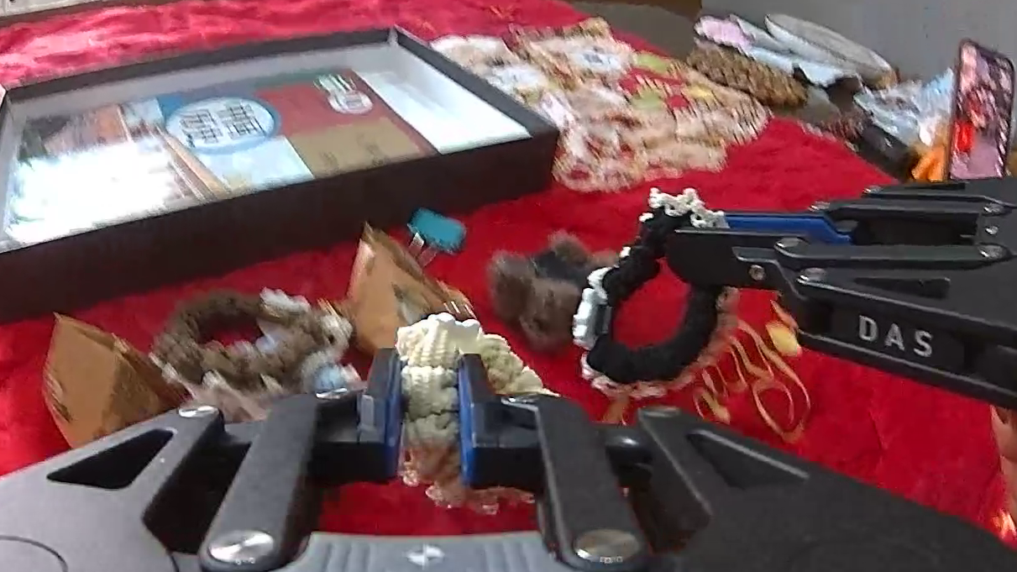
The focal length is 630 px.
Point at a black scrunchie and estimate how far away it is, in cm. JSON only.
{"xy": [645, 319], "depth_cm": 27.8}
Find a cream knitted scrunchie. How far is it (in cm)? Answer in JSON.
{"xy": [434, 354], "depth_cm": 13.7}
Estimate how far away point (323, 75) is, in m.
0.479
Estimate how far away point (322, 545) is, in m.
0.060
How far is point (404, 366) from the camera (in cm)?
13.7
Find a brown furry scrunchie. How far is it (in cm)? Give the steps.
Location: (526, 294)
Opposite edges: (514, 334), (566, 234)
Size in the image = √((566 - 514)² + (334 - 234)²) = 113 px
Physical size ≈ 5.1 cm
Depth = focal length · physical size / size in the image = 630 · 5.1 / 113 = 28.4 cm
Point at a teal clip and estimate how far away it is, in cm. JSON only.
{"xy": [438, 233], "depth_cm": 31.5}
